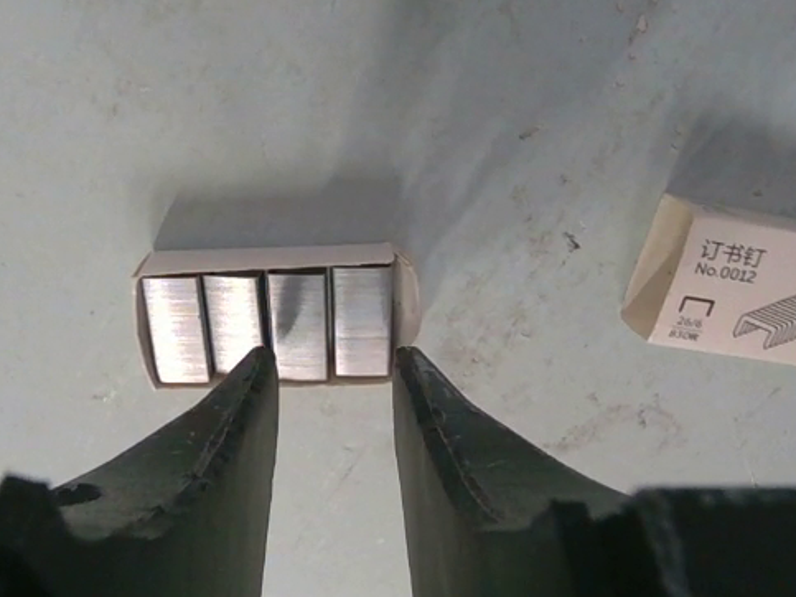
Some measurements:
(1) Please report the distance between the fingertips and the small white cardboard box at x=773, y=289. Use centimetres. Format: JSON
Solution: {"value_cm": 9.3}
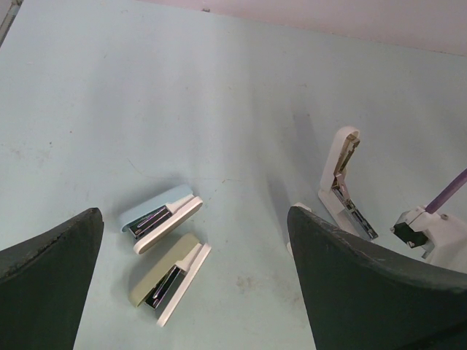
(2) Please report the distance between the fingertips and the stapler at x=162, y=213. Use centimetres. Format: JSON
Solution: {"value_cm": 24.3}
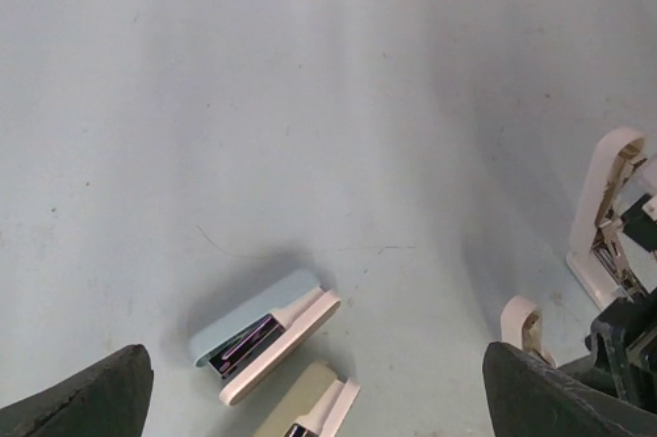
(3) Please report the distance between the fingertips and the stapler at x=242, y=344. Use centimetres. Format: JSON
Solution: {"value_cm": 23.0}
